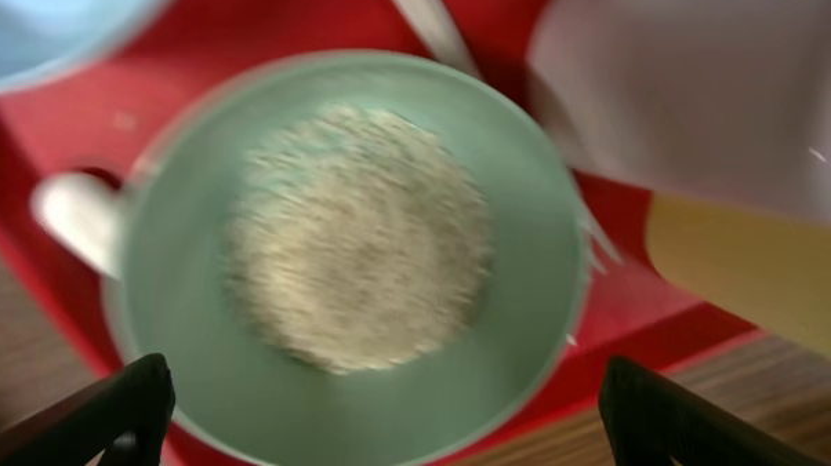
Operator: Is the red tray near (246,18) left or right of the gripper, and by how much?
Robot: 0.040 m to the left
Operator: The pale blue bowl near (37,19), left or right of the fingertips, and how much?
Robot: 0.093 m to the left
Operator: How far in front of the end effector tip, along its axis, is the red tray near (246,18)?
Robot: 0.068 m
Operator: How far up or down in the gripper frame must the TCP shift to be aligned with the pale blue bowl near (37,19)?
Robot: 0.068 m up
